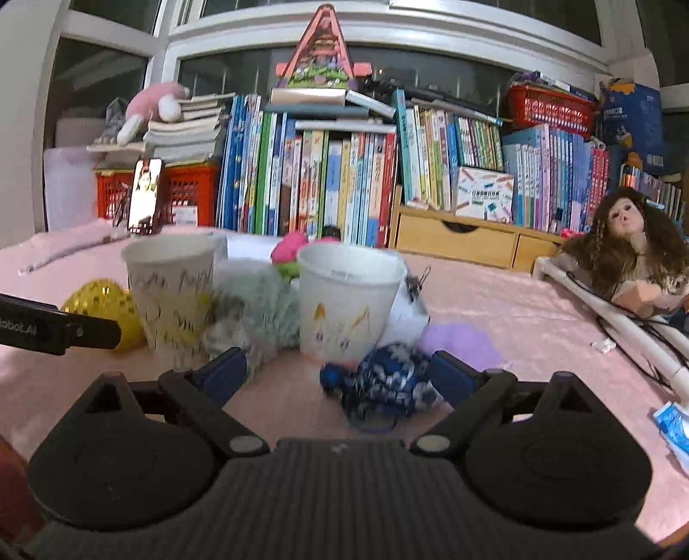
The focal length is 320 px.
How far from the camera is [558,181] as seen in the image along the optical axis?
0.54 meters

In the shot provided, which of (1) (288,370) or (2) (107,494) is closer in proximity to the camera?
(2) (107,494)

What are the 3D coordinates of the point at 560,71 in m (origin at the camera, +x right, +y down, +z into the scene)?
(0.574, -0.534, 0.568)

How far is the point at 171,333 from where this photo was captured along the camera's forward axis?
20.3 cm

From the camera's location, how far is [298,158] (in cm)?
61.5

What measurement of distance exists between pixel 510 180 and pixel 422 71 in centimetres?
43.8

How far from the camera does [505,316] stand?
1.180 feet

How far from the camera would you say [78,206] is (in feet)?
1.92

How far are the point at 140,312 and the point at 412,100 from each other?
61.4 centimetres

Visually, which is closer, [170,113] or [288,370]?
[288,370]

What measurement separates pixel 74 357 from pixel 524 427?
297mm

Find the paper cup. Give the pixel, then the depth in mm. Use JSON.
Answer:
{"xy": [348, 297], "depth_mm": 192}

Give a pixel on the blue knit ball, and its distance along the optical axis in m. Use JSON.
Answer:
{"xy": [383, 379], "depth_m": 0.185}

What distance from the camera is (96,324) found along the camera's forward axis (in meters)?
0.15

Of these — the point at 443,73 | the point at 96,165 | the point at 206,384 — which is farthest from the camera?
the point at 443,73

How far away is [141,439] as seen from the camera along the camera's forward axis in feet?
0.17

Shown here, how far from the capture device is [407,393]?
177 millimetres

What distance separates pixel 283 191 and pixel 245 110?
0.19m

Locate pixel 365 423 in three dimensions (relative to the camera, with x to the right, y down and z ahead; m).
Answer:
(0.015, 0.092, 0.183)
